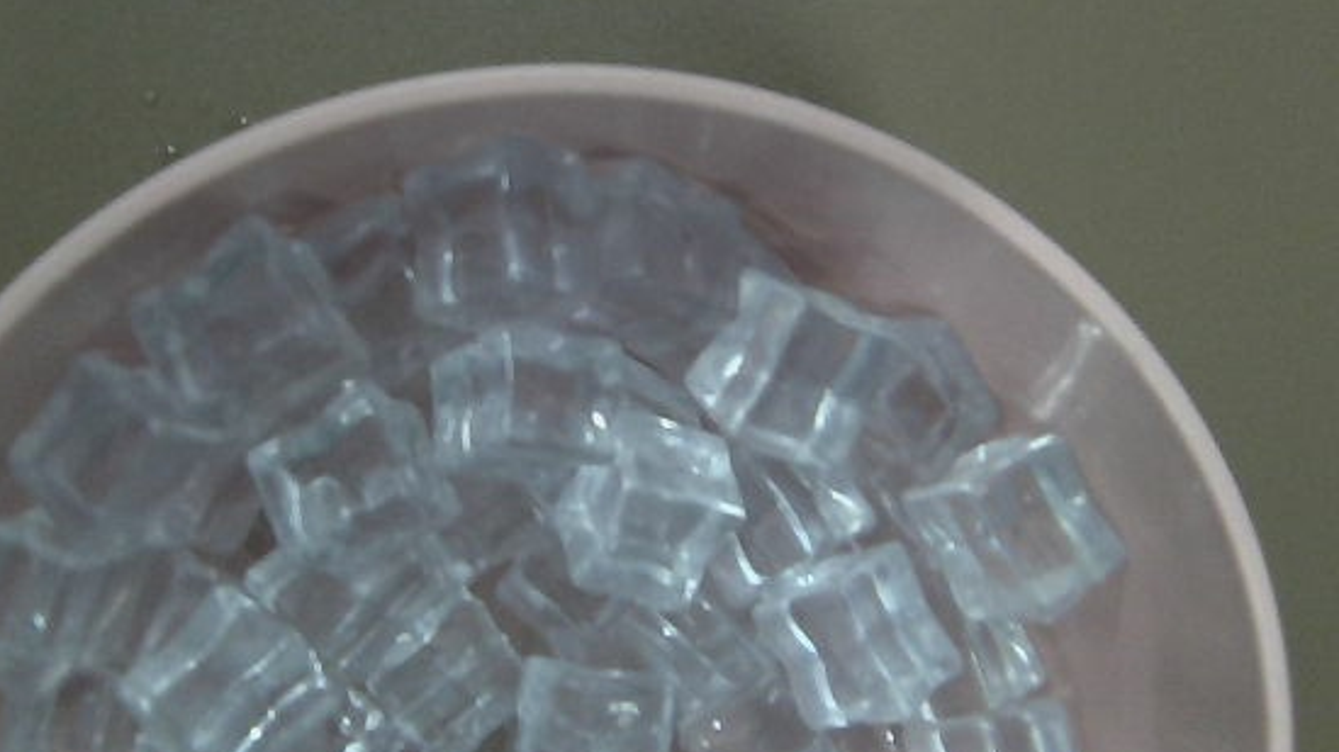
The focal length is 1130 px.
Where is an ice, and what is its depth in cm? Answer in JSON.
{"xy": [595, 726], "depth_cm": 19.5}
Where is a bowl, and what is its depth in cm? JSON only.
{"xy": [1169, 658], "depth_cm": 17.6}
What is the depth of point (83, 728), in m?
0.173
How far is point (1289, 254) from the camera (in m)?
0.249
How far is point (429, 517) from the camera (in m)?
0.185
